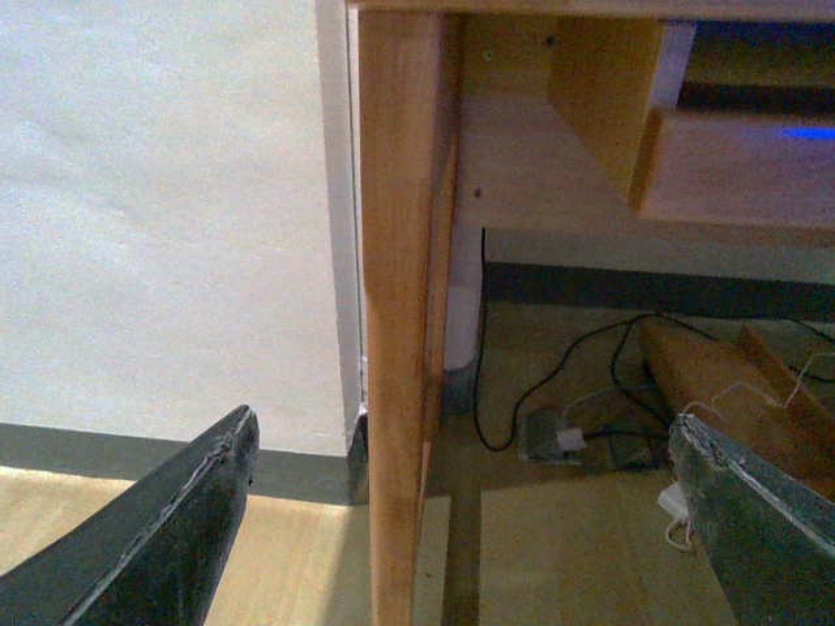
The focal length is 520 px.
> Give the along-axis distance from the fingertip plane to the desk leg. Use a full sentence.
The forward offset of the desk leg from the gripper's fingertips along the gripper's axis is 0.184 m.
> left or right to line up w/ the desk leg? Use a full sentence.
To line up with the desk leg, the gripper must shift left.
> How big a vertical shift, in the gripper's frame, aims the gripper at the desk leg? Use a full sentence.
The up/down offset of the desk leg from the tool axis, in the gripper's own frame, is 0.059 m up.
